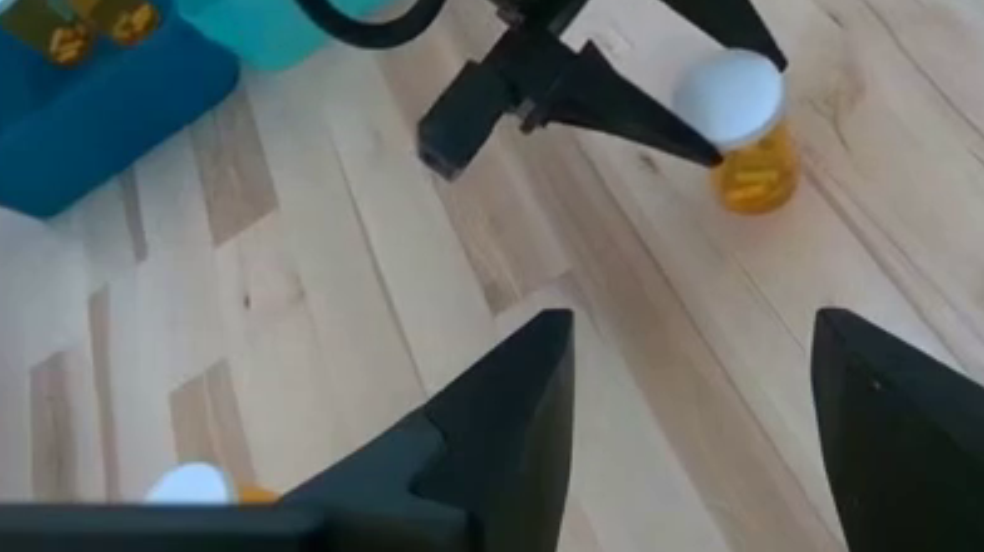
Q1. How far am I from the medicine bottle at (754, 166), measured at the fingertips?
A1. 24.0 cm.

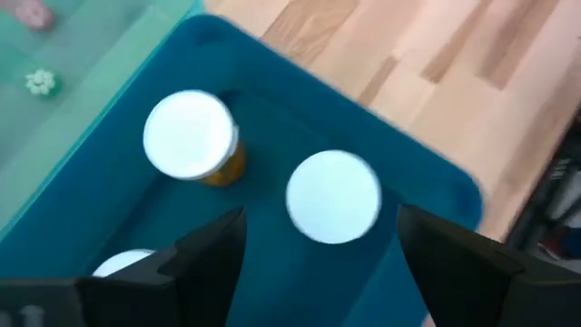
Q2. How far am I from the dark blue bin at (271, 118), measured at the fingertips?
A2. 12.9 cm.

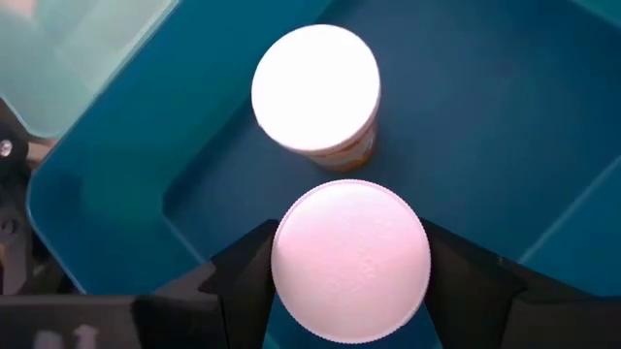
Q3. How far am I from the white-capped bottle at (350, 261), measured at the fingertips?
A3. 2.3 cm.

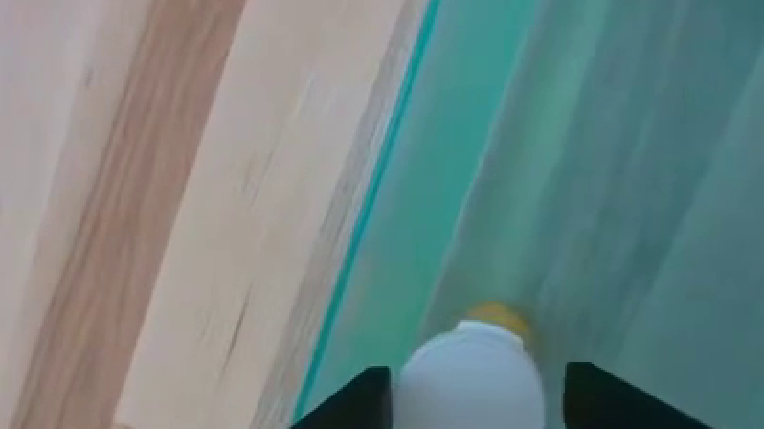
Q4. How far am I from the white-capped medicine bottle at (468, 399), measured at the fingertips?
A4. 0.4 cm.

